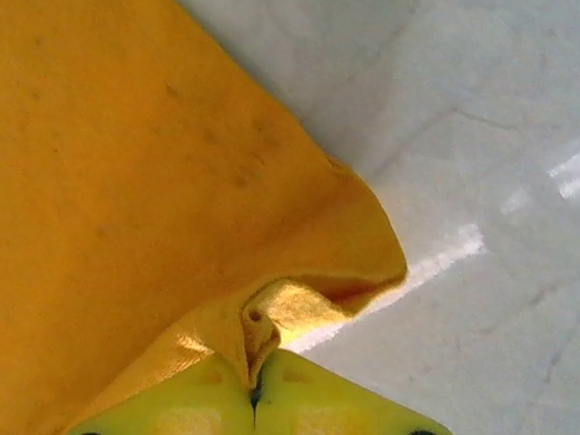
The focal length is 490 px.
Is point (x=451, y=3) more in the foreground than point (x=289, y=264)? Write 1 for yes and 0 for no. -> 1
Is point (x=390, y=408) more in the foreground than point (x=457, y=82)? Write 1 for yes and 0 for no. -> 1
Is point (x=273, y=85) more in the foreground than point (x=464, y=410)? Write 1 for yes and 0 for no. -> 1
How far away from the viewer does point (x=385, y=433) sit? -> around 2.6 inches
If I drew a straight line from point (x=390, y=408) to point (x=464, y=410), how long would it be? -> around 5.2 inches
